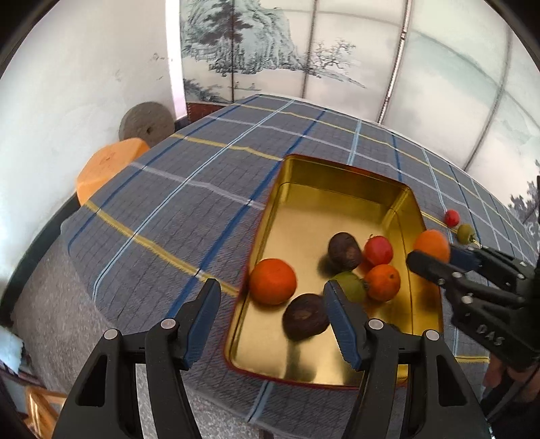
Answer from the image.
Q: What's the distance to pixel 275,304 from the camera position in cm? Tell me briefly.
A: 16.2 centimeters.
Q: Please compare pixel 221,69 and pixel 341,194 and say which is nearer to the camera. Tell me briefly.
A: It's pixel 341,194.
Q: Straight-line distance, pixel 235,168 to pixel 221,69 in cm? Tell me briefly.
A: Roughly 126.0 centimeters in a straight line.
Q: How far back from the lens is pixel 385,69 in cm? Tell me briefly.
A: Estimated at 57.4 centimeters.
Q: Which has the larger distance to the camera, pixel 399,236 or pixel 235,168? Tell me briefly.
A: Looks like pixel 235,168.
